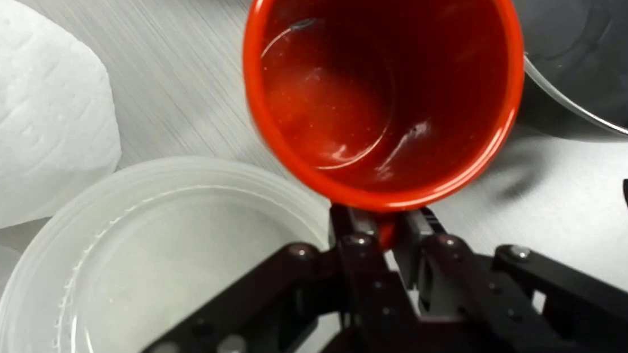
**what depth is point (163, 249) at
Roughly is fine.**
34 cm

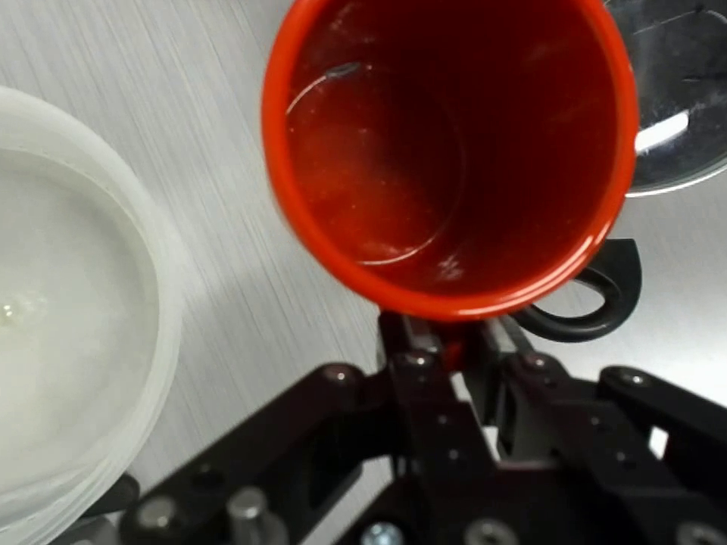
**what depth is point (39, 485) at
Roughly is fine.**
34 cm

